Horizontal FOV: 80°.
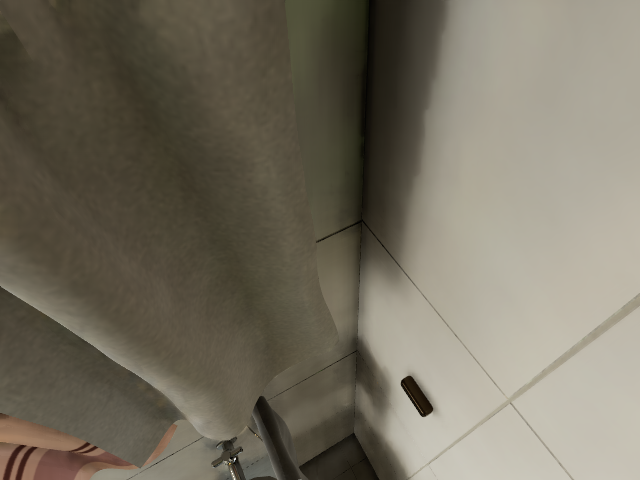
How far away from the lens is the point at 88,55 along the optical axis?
0.145 meters

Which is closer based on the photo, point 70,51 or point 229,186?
point 70,51

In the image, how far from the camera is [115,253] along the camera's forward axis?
18.7 centimetres

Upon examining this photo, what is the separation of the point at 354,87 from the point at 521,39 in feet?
0.525

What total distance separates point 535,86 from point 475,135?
53 mm

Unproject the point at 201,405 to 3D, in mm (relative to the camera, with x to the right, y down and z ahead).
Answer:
(-97, 136, 310)

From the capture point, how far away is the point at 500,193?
24.2cm

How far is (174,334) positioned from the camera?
0.238 m

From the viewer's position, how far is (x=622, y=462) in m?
0.246

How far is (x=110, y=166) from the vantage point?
7.06 inches

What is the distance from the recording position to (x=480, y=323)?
0.330m

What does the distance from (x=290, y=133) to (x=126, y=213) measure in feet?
0.310

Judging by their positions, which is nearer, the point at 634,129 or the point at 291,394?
the point at 634,129

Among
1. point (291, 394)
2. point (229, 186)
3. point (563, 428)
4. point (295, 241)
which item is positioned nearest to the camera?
point (229, 186)

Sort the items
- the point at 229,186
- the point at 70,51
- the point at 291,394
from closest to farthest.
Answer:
the point at 70,51
the point at 229,186
the point at 291,394

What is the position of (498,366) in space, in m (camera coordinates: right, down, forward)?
(0.157, 0.111, 0.333)

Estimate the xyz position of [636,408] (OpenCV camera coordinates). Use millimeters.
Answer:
(182, 97, 217)

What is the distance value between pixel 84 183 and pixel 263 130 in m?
0.085

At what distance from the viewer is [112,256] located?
18.4 cm

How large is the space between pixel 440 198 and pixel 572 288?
0.378 feet

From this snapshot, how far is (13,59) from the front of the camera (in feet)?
0.416

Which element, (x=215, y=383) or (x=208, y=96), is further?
(x=215, y=383)

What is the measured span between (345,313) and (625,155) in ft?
1.743
